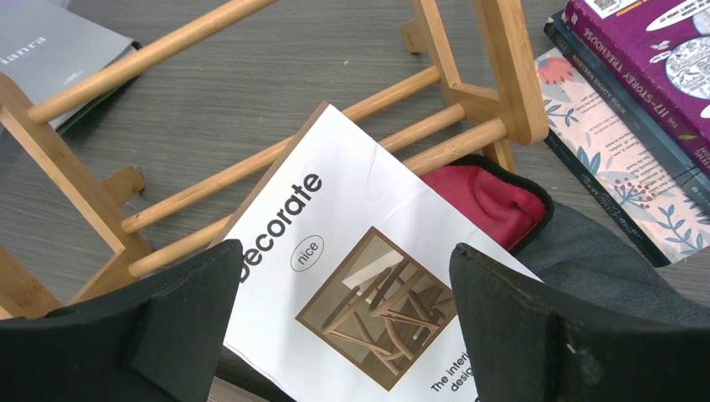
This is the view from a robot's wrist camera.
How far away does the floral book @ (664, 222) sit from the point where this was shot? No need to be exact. ~10 inches
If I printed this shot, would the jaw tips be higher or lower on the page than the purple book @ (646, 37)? lower
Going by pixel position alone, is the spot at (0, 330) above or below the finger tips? below
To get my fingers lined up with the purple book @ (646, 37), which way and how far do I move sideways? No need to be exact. right: 9 inches
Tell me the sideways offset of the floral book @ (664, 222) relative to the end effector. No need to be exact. right: 9 inches
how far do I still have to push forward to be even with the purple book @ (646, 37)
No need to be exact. ~7 inches
